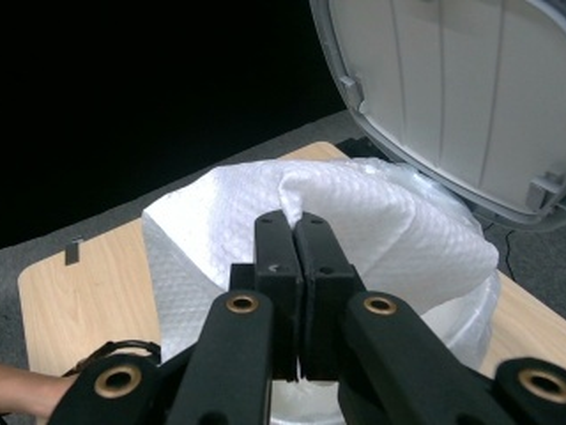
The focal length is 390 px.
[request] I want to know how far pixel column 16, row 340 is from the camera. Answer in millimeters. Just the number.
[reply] 1204
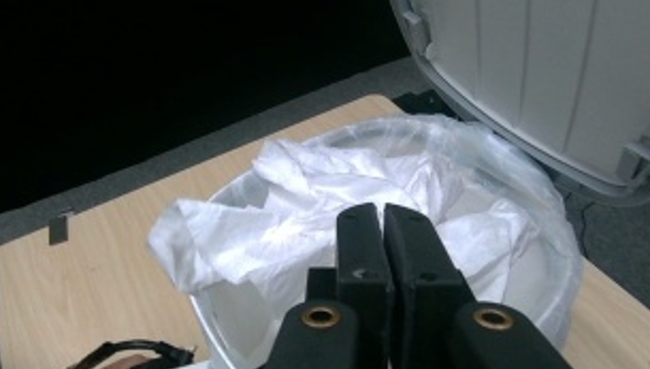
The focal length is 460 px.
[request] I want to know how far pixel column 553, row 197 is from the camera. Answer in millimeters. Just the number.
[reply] 268
